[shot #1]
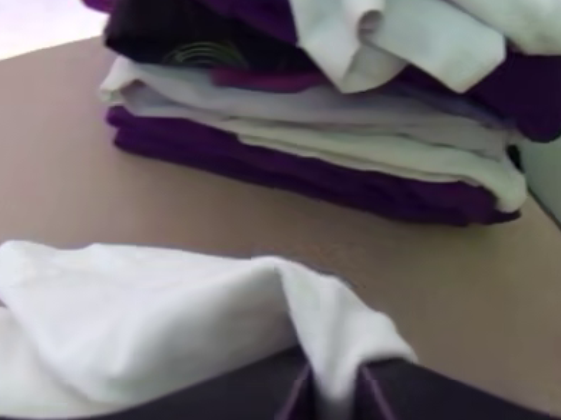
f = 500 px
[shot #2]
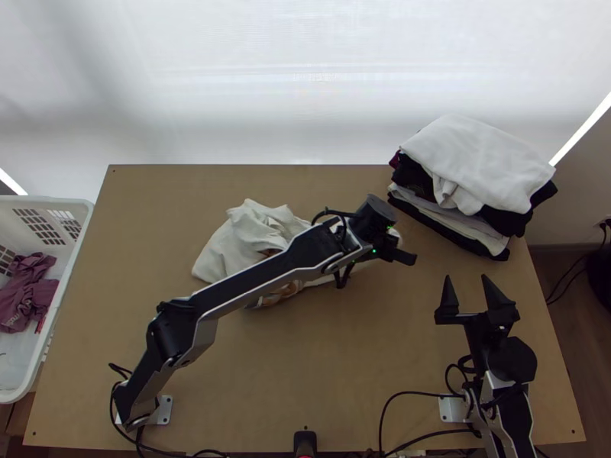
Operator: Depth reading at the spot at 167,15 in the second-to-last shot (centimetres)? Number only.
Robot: 28.4
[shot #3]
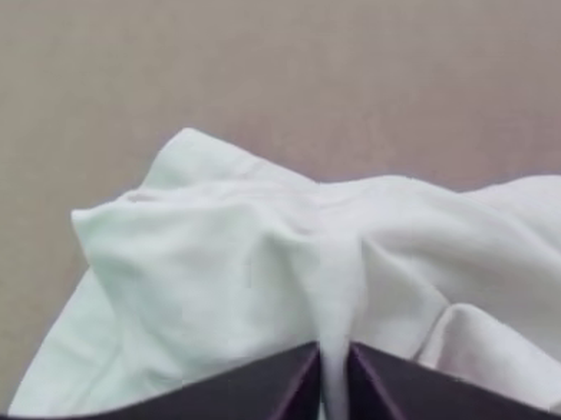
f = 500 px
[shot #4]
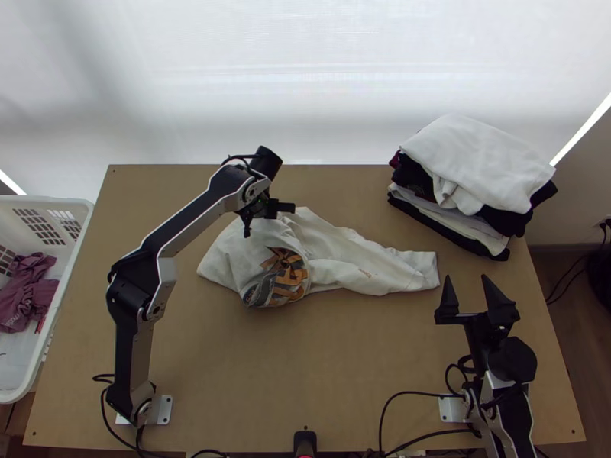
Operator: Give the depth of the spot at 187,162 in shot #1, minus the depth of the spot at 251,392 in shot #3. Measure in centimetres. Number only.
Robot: 29.4
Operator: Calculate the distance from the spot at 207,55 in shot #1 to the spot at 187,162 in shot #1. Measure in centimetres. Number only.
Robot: 9.1
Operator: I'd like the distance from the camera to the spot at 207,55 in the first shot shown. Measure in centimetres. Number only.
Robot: 30.4
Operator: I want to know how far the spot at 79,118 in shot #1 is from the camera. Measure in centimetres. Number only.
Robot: 36.8
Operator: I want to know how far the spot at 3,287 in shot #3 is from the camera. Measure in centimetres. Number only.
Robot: 19.7
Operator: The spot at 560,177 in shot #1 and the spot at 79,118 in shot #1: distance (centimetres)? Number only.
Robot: 164.1
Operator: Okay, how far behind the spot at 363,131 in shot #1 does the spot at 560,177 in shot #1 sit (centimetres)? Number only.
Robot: 120.6
